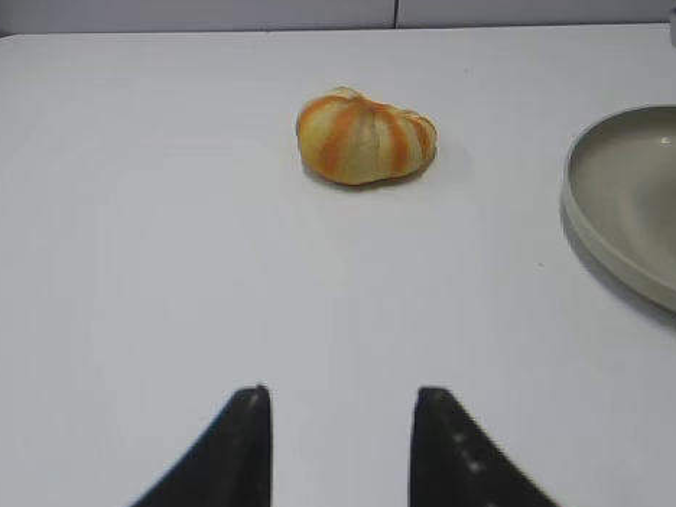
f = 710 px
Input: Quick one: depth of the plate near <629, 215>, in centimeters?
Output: 46.5
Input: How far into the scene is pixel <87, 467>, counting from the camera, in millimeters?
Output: 358
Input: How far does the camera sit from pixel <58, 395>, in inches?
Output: 15.2
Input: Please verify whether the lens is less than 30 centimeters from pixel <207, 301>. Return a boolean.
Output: False
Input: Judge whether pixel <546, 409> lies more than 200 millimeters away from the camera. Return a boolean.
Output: True
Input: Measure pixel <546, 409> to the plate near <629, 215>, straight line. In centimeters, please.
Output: 16.2
